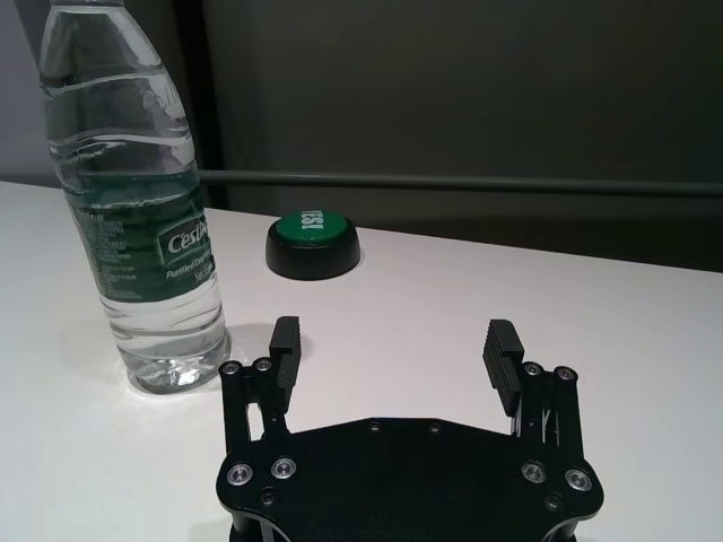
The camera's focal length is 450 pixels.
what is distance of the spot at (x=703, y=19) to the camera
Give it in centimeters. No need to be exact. It's 72 cm away.
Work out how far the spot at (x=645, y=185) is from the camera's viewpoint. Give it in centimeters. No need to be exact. Close to 69 cm.
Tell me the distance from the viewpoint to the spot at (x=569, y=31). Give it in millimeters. Estimated at 753 mm.
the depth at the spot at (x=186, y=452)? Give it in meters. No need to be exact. I'd estimate 0.23 m.
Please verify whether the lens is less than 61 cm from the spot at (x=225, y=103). no
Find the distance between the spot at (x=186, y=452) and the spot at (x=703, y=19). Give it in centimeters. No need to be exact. About 95 cm, straight-line.
